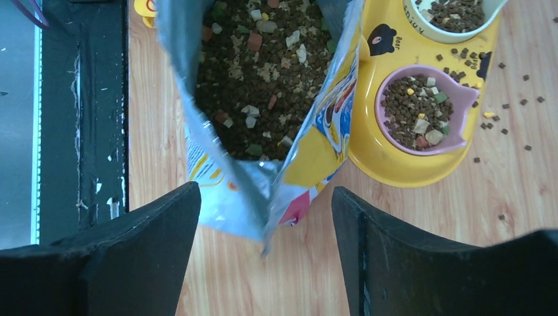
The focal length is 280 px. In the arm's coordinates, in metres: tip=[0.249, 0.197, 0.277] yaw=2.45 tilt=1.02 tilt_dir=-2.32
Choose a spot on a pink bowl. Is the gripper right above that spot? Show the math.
Pink bowl: pixel (462, 95)
Spot straight below the gripper: (258, 193)
Error right in the picture ≈ 0.279 m
Error up in the picture ≈ 0.131 m
Picture right, in the arm's axes = (cos(yaw), sin(yaw)) = (cos(2.45), sin(2.45)) = (-0.770, 0.638)
Picture up, in the arm's axes = (-sin(yaw), cos(yaw)) = (-0.638, -0.770)
Move = error right × picture right + error up × picture up = 0.279 × (-0.770, 0.638) + 0.131 × (-0.638, -0.770) = (-0.298, 0.077) m
New position = tip + move = (0.249, 0.197) + (-0.298, 0.077) = (-0.049, 0.274) m
Distance to move = √((-0.298)² + 0.077²) = 0.308 m
Lined up (within 0.02 m)? 0.308 ≥ 0.02, so no
